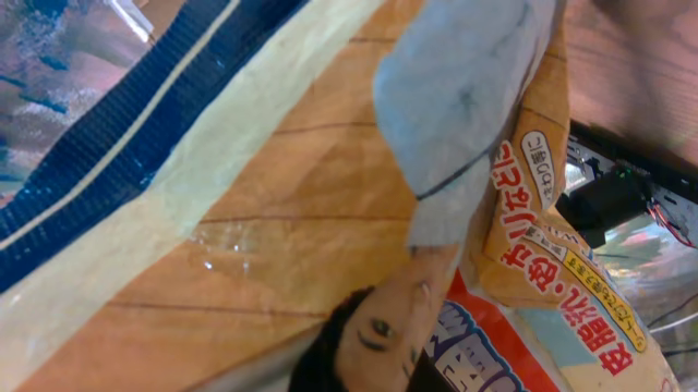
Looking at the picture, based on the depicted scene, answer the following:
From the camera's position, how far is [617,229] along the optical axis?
43.1cm

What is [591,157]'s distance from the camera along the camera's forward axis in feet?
1.57

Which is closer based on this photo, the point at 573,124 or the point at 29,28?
the point at 573,124

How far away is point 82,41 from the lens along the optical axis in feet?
2.50

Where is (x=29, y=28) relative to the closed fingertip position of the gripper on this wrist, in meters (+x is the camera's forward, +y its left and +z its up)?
(0.642, 0.662, 0.383)

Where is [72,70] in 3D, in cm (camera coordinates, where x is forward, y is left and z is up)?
(79.0, 61.7, 28.1)

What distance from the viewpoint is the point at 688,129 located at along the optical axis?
33.9 cm

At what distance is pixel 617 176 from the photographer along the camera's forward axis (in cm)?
42.3

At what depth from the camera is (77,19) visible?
73.8cm

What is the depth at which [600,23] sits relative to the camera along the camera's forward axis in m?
0.37

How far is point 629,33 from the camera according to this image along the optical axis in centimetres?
34.3

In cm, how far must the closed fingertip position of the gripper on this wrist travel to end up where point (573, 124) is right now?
56.7

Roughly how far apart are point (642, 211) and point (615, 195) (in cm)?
3.2

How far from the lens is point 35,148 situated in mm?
883

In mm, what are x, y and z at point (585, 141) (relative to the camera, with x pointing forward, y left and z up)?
(491, -334, 75)

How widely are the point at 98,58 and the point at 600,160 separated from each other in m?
0.98

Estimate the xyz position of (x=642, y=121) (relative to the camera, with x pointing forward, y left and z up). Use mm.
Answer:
(391, -332, 82)

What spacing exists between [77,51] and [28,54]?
10.0 centimetres

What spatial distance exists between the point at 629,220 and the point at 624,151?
92 millimetres

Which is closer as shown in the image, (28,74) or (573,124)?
(573,124)

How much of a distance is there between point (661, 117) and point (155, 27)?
0.89 m

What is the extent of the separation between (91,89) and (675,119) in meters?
1.05

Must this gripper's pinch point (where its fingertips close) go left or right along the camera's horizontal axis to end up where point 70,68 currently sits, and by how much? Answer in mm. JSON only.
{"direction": "left", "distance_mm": 619}
